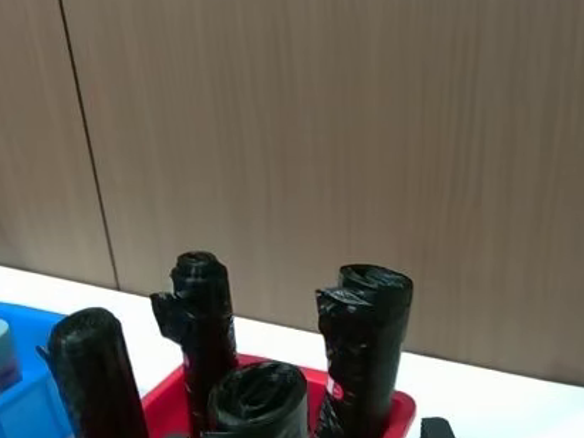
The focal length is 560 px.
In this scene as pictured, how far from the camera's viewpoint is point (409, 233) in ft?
1.69

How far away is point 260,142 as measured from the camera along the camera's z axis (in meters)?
0.56

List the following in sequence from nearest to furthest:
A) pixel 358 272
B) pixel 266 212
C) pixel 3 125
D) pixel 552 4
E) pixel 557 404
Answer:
pixel 358 272, pixel 552 4, pixel 557 404, pixel 266 212, pixel 3 125

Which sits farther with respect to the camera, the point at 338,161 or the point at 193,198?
the point at 193,198

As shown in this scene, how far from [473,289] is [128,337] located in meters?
0.37

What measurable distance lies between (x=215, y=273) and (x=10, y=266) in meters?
0.58

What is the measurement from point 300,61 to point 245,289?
25.4cm

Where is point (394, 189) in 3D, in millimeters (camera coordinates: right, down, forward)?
(92, -25, 507)

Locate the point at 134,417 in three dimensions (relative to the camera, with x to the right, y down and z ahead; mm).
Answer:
(-88, 110, 303)

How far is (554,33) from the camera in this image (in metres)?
0.41

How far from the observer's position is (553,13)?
41.0cm

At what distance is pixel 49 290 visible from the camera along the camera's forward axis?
739 millimetres

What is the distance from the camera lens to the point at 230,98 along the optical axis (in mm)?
559

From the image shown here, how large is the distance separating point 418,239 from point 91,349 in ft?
1.05

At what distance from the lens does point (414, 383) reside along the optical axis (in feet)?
1.66

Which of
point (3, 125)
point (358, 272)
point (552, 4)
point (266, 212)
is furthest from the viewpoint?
point (3, 125)

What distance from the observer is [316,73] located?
1.669ft

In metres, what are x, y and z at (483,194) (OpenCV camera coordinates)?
(0.161, -0.020, 0.471)

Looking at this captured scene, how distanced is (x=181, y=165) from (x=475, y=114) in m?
0.31

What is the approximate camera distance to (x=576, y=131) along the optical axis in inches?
16.73

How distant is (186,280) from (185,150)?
0.27m

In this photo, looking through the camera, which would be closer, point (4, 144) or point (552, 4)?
point (552, 4)

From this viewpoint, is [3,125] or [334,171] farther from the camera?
[3,125]
